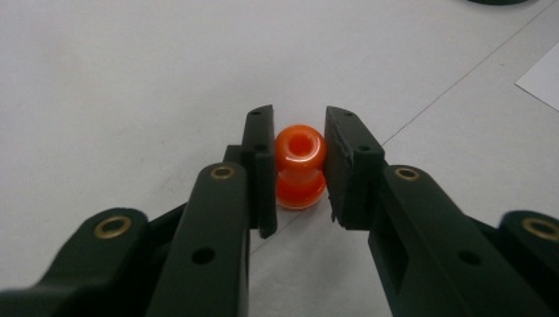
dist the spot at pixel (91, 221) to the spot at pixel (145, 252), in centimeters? 1.3 cm
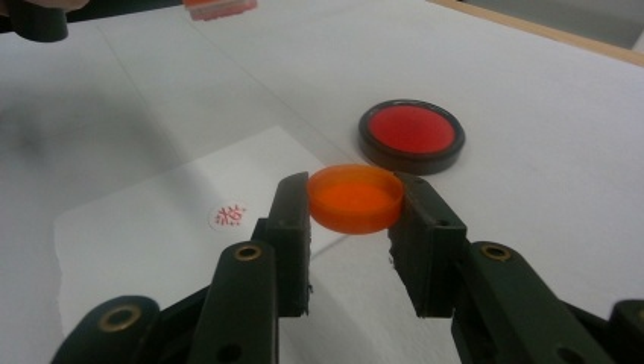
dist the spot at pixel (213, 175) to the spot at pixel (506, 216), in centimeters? 17.1 cm
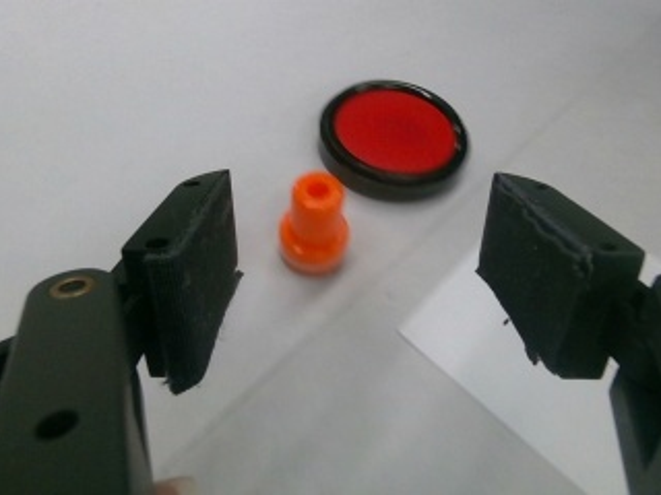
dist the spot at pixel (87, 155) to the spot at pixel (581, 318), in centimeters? 19.5 cm
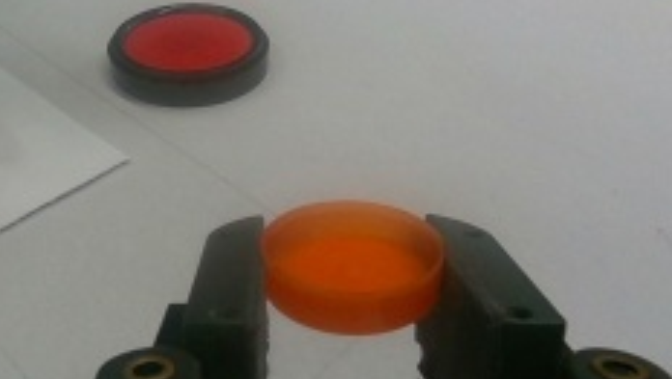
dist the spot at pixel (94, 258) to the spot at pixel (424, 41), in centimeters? 19.2 cm
